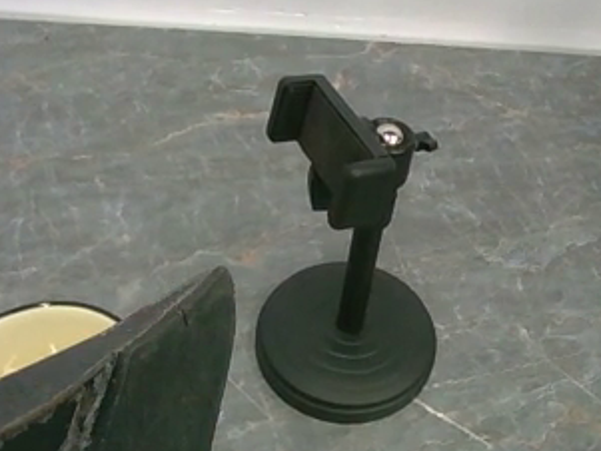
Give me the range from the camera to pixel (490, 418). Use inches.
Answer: 18.4
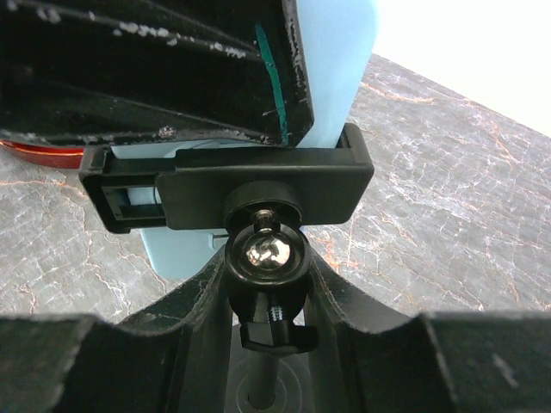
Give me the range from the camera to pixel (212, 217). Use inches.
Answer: 4.6
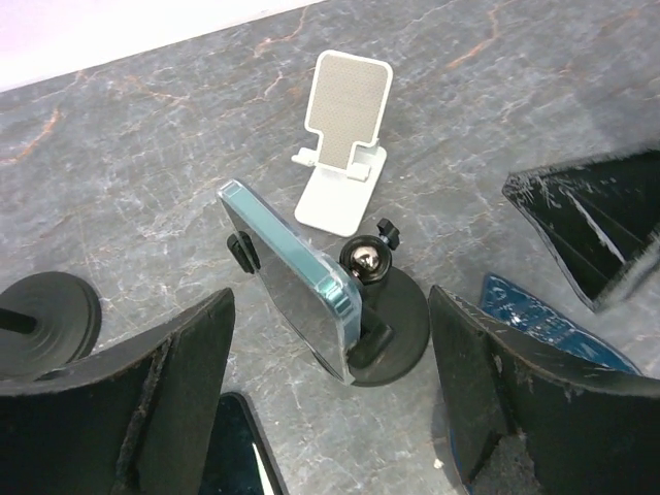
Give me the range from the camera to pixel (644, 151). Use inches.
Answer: 5.4
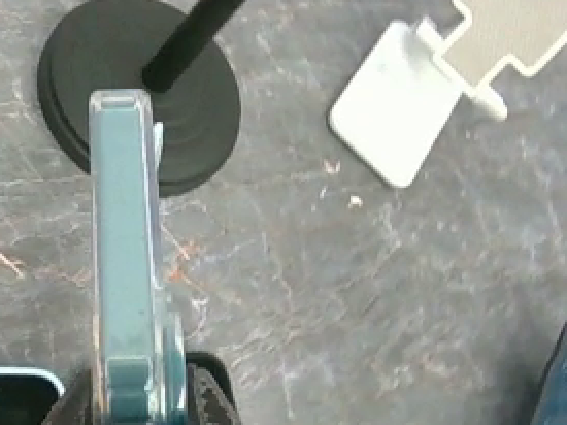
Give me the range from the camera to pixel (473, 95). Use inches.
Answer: 19.0
